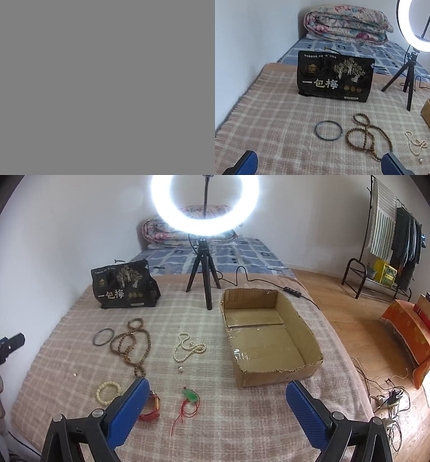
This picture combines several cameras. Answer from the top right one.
**the camera and the folded quilt seen at (347, 23) less than 80 centimeters apart? Reply YES or NO.**
NO.

**Give me the range from the camera to the pink checked blanket seen at (278, 127). Use cm.**
Approximately 36.2 centimeters.

**What distance separates point (273, 68) from the camera, in cm?**
Approximately 64.0 centimeters.

**Is point (374, 106) located more distant from the camera compared to point (374, 35)? Reply YES or NO.**
NO.

